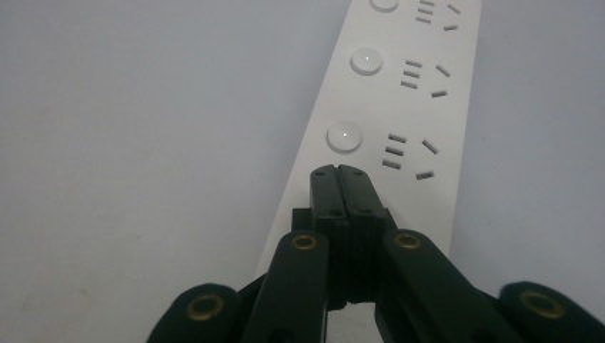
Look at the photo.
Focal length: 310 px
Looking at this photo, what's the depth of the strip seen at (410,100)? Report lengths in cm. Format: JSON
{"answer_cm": 13.5}
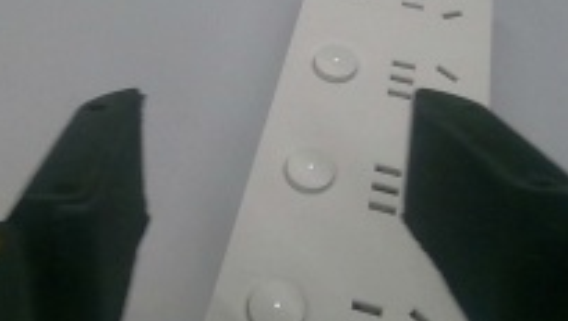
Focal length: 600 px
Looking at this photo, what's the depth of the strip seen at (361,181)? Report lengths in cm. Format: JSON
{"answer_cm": 17.4}
